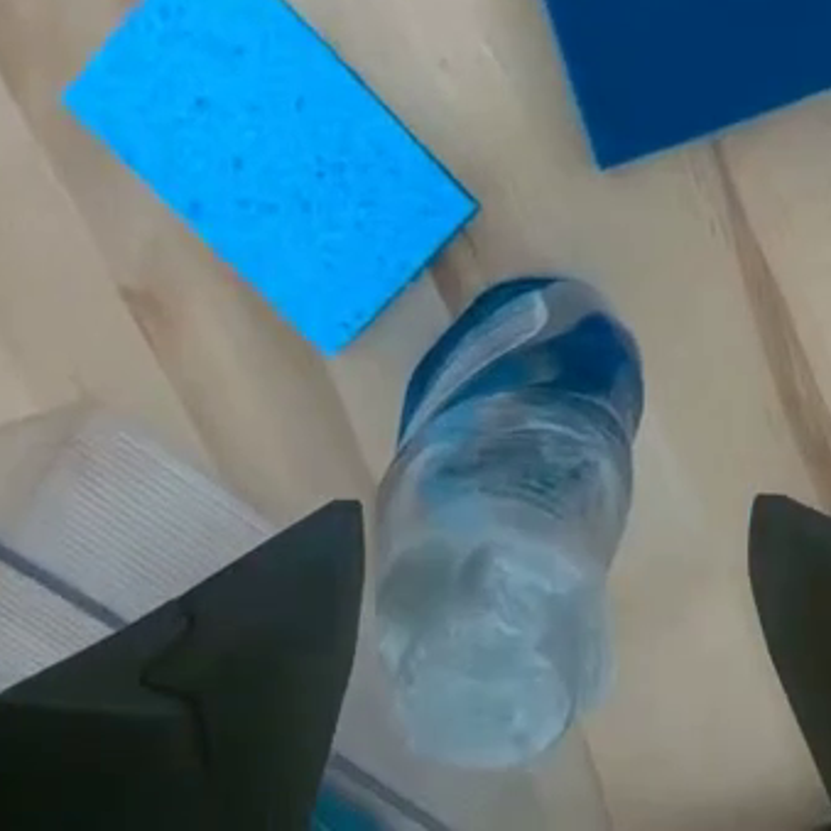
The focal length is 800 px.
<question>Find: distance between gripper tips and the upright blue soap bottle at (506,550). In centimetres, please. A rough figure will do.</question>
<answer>approx. 1cm</answer>
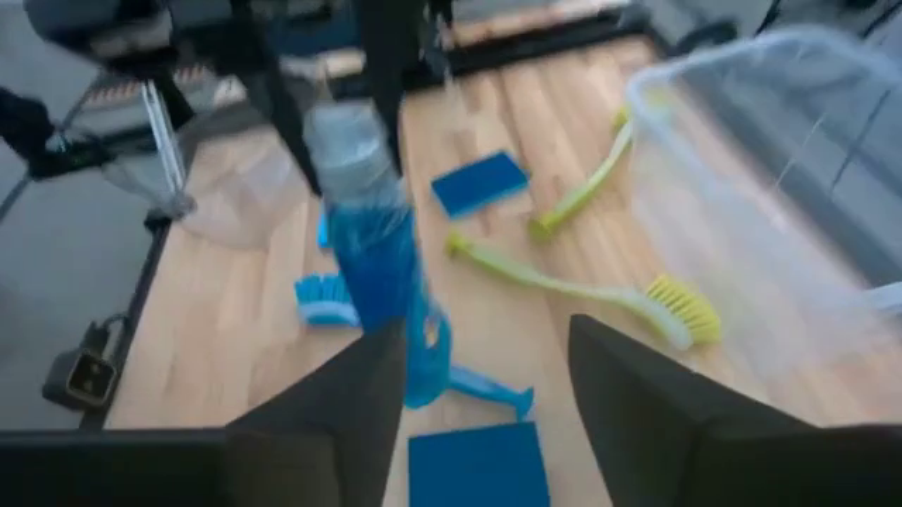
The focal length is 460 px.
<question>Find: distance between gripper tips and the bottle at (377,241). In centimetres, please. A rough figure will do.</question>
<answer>approx. 10cm</answer>
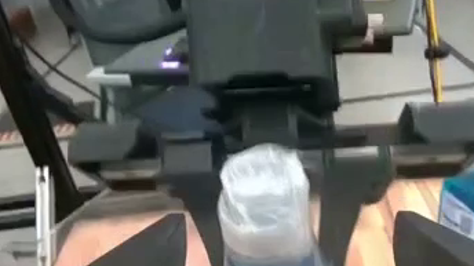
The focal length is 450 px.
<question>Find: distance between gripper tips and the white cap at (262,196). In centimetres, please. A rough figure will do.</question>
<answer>approx. 3cm</answer>
